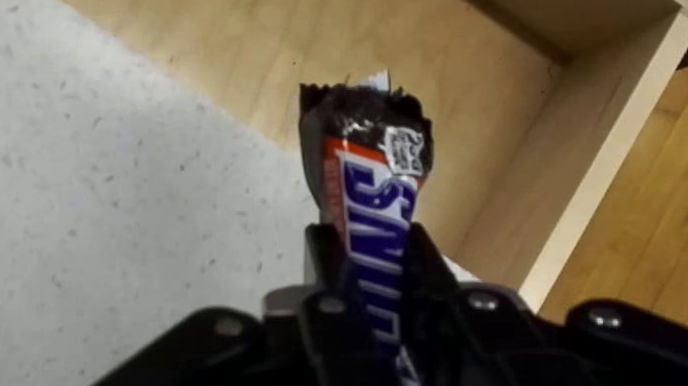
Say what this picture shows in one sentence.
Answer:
A black gripper holds a wrapped Snickers bar above a speckled light-grey surface and an open wooden drawer.
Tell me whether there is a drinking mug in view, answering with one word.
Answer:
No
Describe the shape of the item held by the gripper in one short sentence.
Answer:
It is long and narrow, with a crimped end.
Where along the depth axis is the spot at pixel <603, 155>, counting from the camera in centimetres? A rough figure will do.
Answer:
36 centimeters
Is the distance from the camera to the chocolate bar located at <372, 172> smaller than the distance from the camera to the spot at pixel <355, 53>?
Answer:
yes
